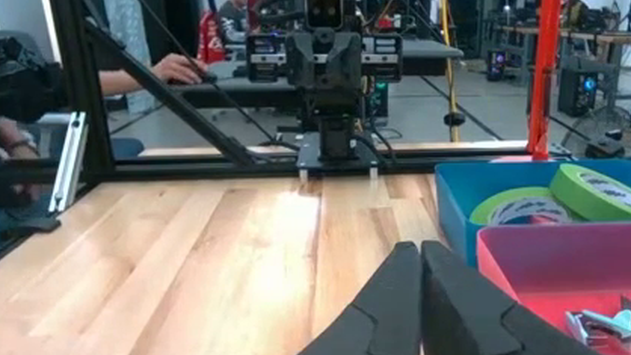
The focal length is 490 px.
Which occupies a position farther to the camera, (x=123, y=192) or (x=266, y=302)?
(x=123, y=192)

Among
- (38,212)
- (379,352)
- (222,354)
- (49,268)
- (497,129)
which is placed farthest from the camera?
(497,129)

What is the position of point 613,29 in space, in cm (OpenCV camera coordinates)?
(300.6, -149.7, 458.6)

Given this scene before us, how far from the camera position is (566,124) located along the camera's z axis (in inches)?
171.96

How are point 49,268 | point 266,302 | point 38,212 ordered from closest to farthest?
1. point 266,302
2. point 49,268
3. point 38,212

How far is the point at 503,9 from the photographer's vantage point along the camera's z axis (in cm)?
531.6

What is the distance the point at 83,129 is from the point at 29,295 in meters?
0.323

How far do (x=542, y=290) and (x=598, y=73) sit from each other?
16.684ft

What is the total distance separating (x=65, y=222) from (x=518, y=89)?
5944 millimetres

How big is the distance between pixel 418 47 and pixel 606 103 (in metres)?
4.028

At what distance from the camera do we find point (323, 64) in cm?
55.3

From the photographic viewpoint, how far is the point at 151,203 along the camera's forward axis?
0.694 m

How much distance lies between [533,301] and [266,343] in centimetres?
23.1

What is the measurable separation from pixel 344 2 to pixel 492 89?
5.762 m

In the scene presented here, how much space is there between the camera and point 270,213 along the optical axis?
638 millimetres

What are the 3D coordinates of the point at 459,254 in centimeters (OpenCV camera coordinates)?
(14.5, 7.7, 47.6)

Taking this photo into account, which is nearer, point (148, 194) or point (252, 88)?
point (148, 194)

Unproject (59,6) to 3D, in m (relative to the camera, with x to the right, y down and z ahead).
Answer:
(-0.337, -0.227, 0.695)

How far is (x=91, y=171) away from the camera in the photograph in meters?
0.774

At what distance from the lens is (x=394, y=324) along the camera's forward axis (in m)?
0.066

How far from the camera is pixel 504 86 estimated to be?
5892 millimetres

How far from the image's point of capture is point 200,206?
0.672 metres

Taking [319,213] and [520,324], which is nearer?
[520,324]
